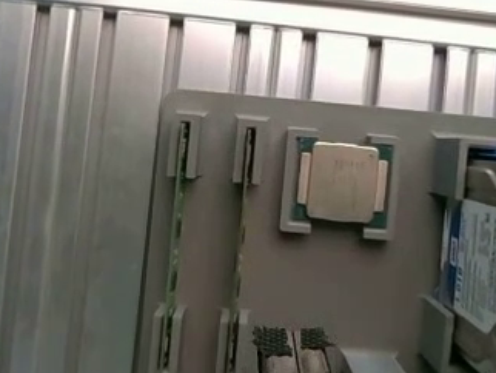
Question: Q: distance between the square silver processor at pixel (344, 173) and the blue-white label at pixel (495, 264) (inches)? Roughly is fine.
Answer: 4 inches

Question: Check whether the width of the square silver processor at pixel (344, 173) is under 3.6 inches.
Answer: yes

Question: Tell me the distance from the viewpoint to the blue-white label. [inches] Roughly is fine.
Answer: 11 inches

Question: Estimate the camera's range to the square silver processor at pixel (344, 173). [inches] Roughly is fine.
Answer: 13 inches

